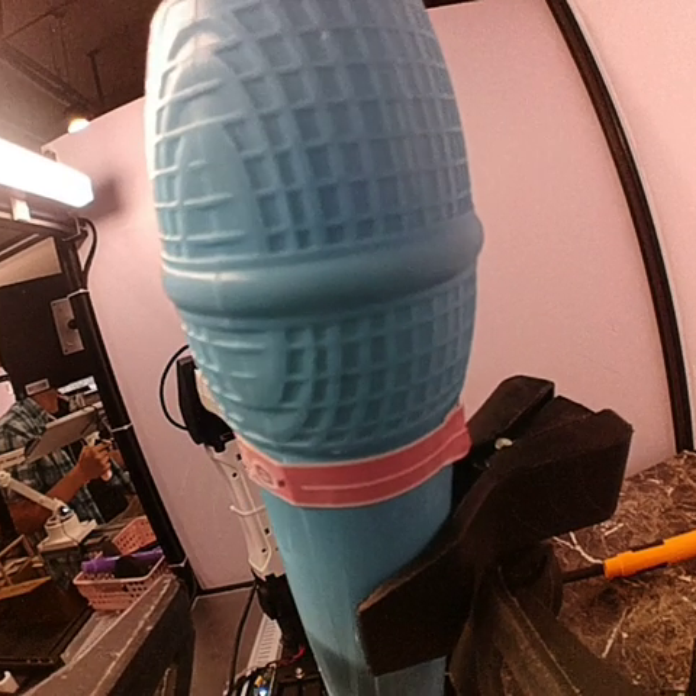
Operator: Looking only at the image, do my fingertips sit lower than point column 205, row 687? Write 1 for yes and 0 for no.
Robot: 0
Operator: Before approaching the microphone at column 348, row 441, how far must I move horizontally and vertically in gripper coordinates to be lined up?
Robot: 2 millimeters right / 36 millimeters up
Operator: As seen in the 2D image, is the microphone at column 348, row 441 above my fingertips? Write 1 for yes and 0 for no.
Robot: 1
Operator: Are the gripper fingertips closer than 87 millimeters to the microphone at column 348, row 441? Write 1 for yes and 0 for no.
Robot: 1
